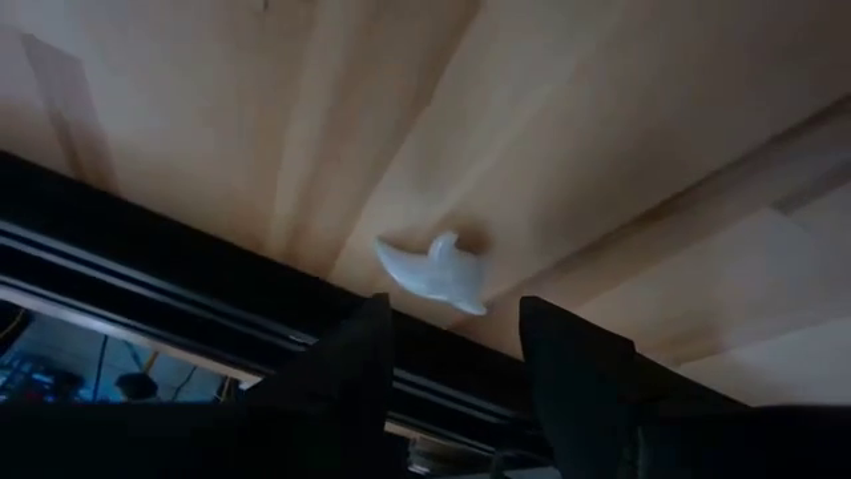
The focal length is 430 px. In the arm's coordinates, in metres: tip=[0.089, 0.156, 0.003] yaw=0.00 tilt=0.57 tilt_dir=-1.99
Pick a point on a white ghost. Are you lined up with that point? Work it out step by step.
White ghost: at (432, 272)
Going straight down, the gripper lands at: (479, 272)
Gap right in the picture ≈ -0.012 m
Gap up in the picture ≈ 0.001 m
Picture right, in the arm's axes = (cos(yaw), sin(yaw)) = (cos(0.00), sin(0.00)) = (1.000, 0.000)
Picture up, in the arm's axes = (-sin(yaw), cos(yaw)) = (0.000, 1.000)
Move = gap right * picture right + gap up * picture up = -0.012 * (1.000, 0.000) + 0.001 * (0.000, 1.000) = (-0.012, 0.001) m
New position = tip + move = (0.089, 0.156) + (-0.012, 0.001) = (0.077, 0.157) m
Length of the move = sqrt((-0.012)^2 + 0.001^2) = 0.012 m
Lined up (within 0.02 m)? 0.012 < 0.02, so yes
